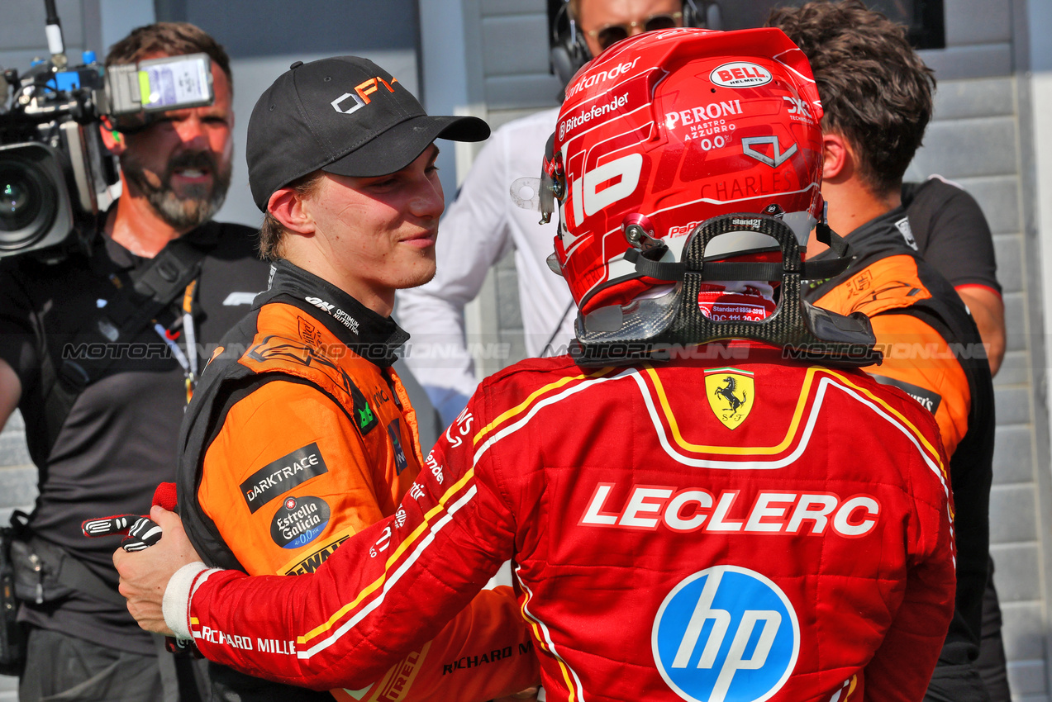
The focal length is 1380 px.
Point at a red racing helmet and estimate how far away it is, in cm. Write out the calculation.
Pixel: (681, 153)
Edges: (557, 245), (807, 62)
Span in pixels = sqrt((807 - 557)^2 + (245 - 62)^2) = 310 px
Actual span ≈ 27.1 cm
Distance = focal length * actual span / span in pixels = 1380 * 27.1 / 310 = 120.6 cm
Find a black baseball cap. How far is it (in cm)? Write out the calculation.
Pixel: (342, 125)
Edges: (249, 135), (485, 123)
Span in pixels = sqrt((485 - 249)^2 + (135 - 123)^2) = 236 px
Actual span ≈ 26.5 cm
Distance = focal length * actual span / span in pixels = 1380 * 26.5 / 236 = 155.0 cm
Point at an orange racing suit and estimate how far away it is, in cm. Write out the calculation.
Pixel: (935, 381)
Edges: (883, 216), (976, 679)
Span in pixels = sqrt((976 - 883)^2 + (679 - 216)^2) = 472 px
Actual span ≈ 55.0 cm
Distance = focal length * actual span / span in pixels = 1380 * 55.0 / 472 = 160.8 cm
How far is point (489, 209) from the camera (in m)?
2.47
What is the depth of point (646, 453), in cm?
116.2
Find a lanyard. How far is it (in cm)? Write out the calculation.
Pixel: (189, 342)
Edges: (188, 404), (191, 281)
Span in pixels = sqrt((191 - 188)^2 + (404 - 281)^2) = 123 px
Actual span ≈ 19.3 cm
Distance = focal length * actual span / span in pixels = 1380 * 19.3 / 123 = 216.5 cm
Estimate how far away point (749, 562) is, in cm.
117.3
